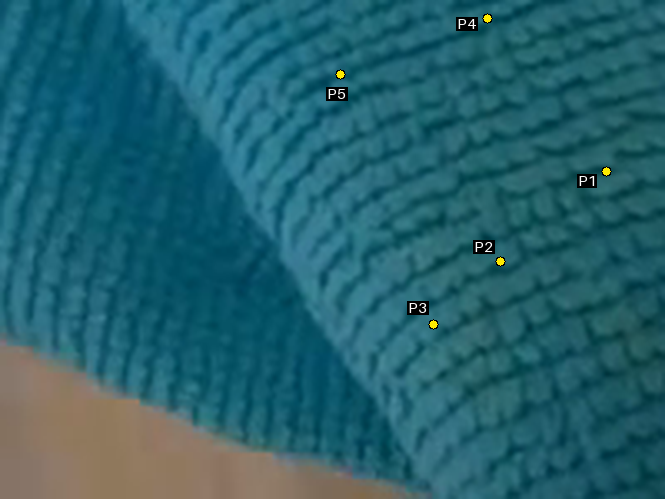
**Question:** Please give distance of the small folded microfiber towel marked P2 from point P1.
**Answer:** approximately 1.0cm

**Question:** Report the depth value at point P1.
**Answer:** approximately 7.3cm

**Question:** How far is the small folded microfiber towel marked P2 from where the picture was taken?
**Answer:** approximately 7.3cm

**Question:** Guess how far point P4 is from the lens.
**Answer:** approximately 7.9cm

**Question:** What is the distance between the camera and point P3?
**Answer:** approximately 7.4cm

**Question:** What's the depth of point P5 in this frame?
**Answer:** approximately 8.0cm

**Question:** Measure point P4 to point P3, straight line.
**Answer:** approximately 2.3cm

